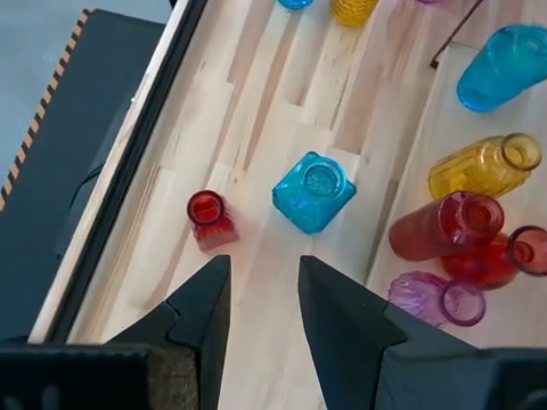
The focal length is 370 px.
Is it false or true that the red vase near x=207, y=216 lies on the side of the cyan vase near x=313, y=194 opposite the left?
A) true
B) false

B) false

If a vertical crop line were drawn between the red vase near x=207, y=216 and the cyan vase near x=313, y=194, which side, left or right, should you keep to retain the red vase near x=207, y=216?
A) left
B) right

A) left

